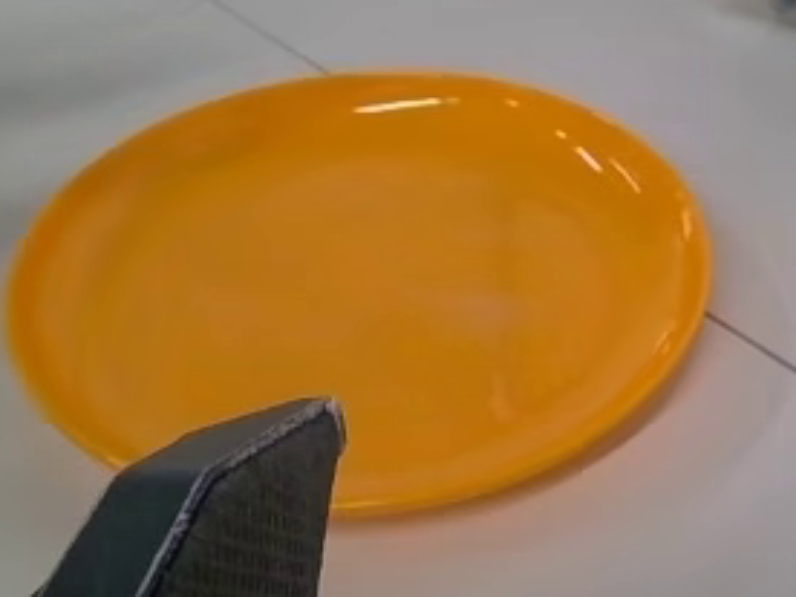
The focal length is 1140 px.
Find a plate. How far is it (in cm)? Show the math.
Position in the image: (356, 278)
Edges: (4, 295), (710, 295)
Size in the image = 710 - 4 = 706 px
True size ~ 20.0 cm
Distance from the camera = focal length * true size / size in the image = 1140 * 20.0 / 706 = 32.3 cm
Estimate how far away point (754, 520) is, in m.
0.289
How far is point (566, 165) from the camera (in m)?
0.381
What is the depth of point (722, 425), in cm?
31.4
